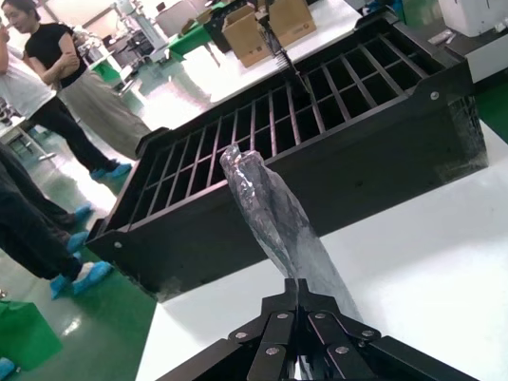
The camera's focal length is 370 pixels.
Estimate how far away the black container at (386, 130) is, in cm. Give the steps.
Real size ≈ 56.1 cm
Edge pixels: (91, 233), (468, 74)
Apparent size = sqrt((468 - 91)^2 + (233 - 74)^2) = 409 px
Distance from the camera = focal length * real size / apparent size = 370 * 56.1 / 409 = 50.8 cm
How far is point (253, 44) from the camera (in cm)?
135.7
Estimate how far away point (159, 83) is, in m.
5.743
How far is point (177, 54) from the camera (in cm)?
301.7
